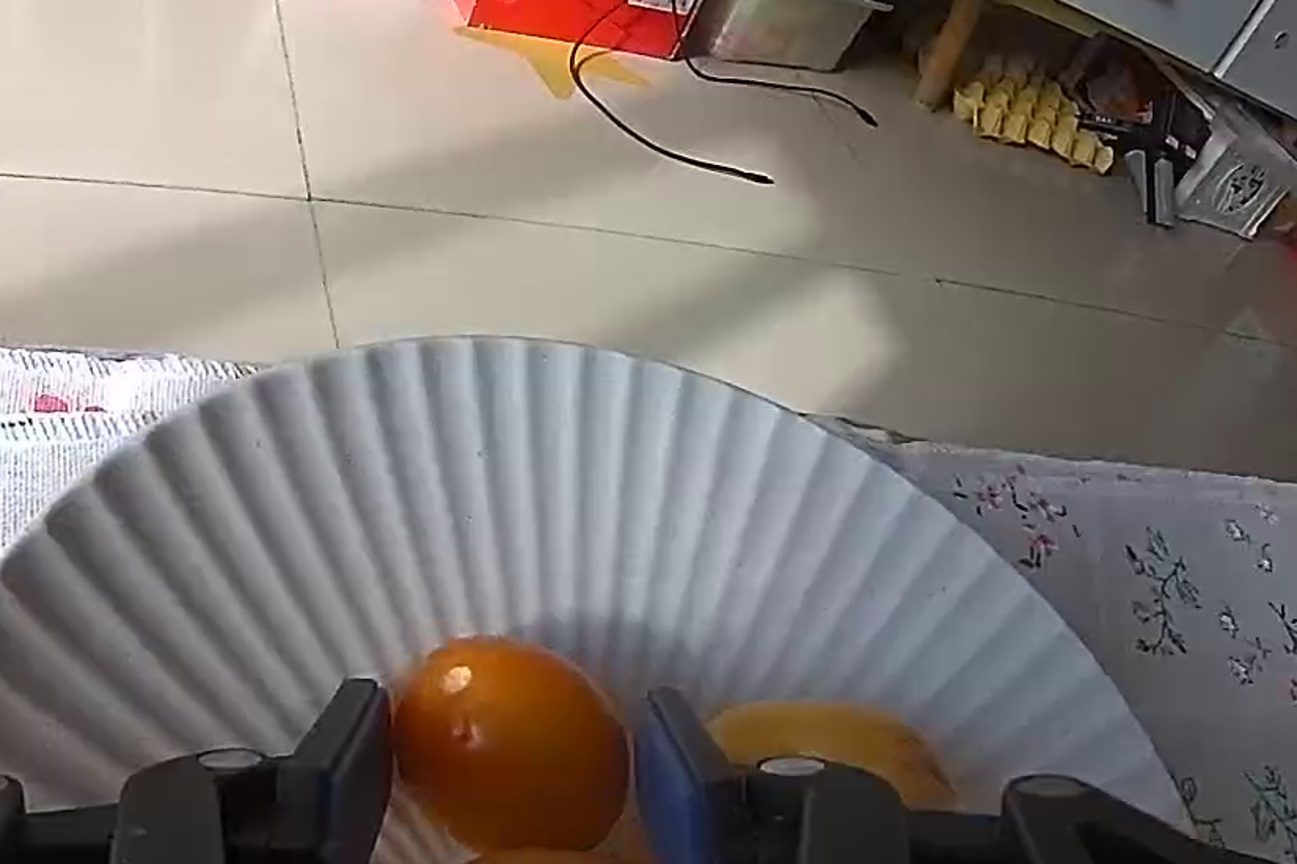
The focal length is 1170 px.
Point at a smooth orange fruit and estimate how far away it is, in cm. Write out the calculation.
Position in the image: (509, 746)
Opposite edges: (510, 640), (510, 847)
Size in the image = 847 - 640 = 207 px
Physical size ≈ 2.6 cm
Depth = focal length * physical size / size in the image = 1170 * 2.6 / 207 = 14.7 cm
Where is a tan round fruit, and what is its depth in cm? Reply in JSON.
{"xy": [848, 732], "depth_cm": 16.0}
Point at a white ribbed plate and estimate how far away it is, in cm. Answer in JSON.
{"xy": [343, 512], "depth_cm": 16.9}
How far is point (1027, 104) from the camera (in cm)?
129.5
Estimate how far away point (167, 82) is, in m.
0.810
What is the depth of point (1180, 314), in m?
1.198
